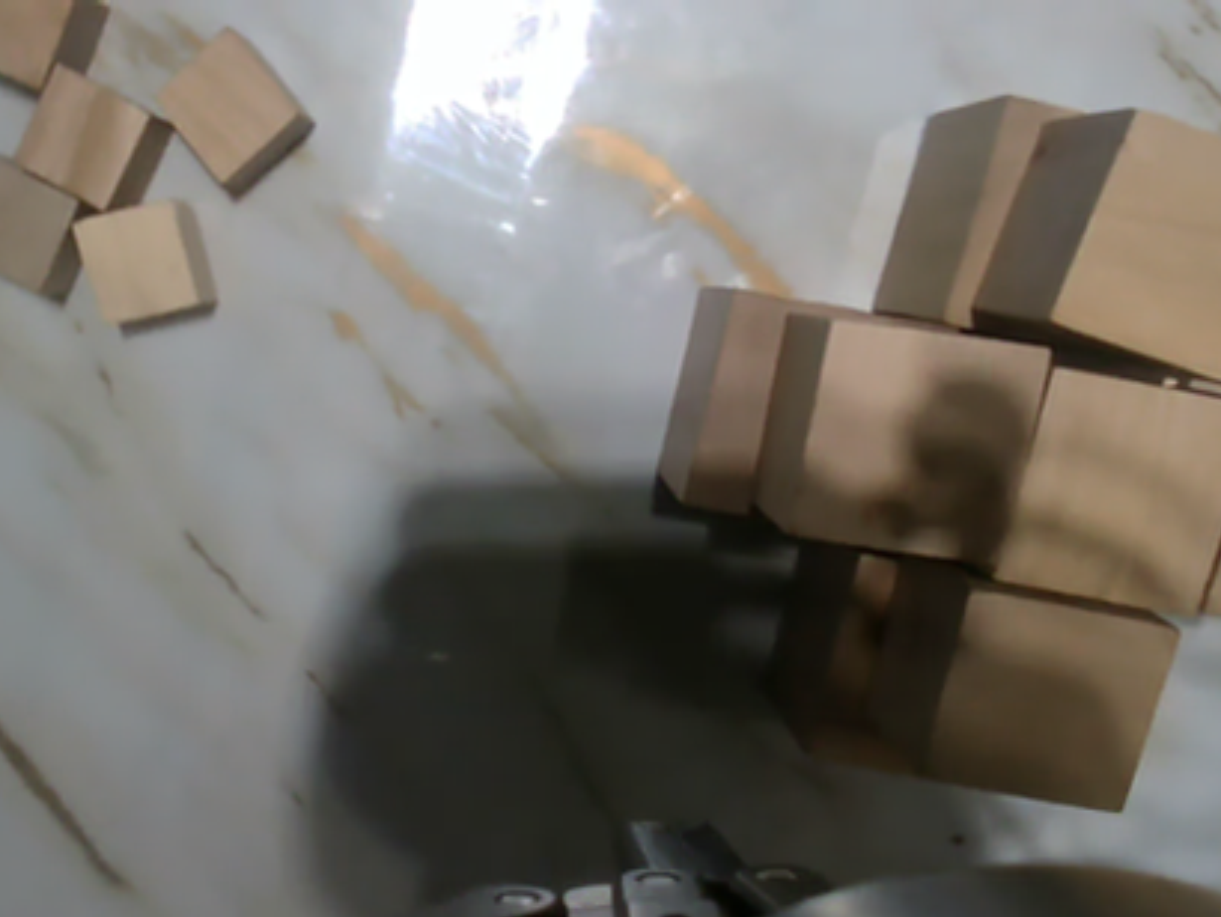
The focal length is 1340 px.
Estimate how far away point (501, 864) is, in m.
0.444
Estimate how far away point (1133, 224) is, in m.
0.291
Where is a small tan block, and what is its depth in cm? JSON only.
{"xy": [236, 117], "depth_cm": 37.3}
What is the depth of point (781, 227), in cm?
40.0
